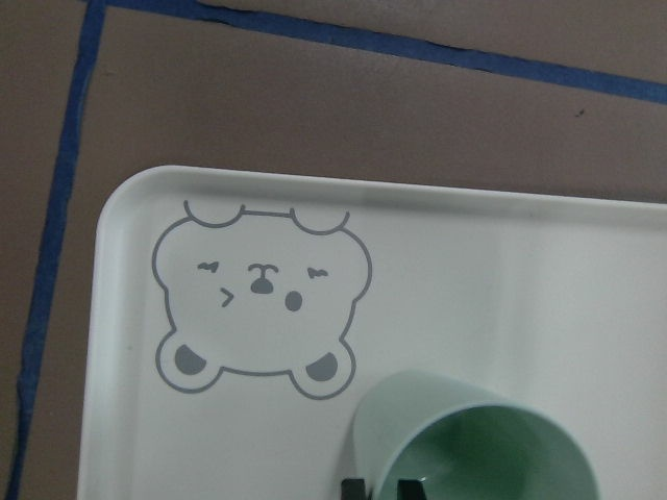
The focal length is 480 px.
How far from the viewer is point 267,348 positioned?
0.227 m

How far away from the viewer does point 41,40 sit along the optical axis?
0.740 ft

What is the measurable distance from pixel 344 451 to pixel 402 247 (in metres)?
0.101

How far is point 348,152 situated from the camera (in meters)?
0.233

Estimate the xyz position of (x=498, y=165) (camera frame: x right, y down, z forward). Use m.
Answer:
(0.081, -0.041, 0.237)

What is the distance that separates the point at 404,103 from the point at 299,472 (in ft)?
0.603

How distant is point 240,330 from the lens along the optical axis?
0.227 m

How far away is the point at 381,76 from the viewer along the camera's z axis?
0.234 m

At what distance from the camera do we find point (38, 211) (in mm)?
224

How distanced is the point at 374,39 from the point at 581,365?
0.189m

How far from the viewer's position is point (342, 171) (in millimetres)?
232

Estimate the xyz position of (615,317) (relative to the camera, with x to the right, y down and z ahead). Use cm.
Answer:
(13.9, 3.4, 23.8)

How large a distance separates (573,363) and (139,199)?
0.222 m

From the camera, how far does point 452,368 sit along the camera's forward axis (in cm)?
23.3

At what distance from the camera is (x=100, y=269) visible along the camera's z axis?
217 mm

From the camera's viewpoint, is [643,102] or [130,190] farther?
[643,102]

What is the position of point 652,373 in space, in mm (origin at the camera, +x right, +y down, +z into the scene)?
(158, 62, 238)

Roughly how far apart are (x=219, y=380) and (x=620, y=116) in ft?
0.775

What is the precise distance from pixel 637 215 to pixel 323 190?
15.5 centimetres
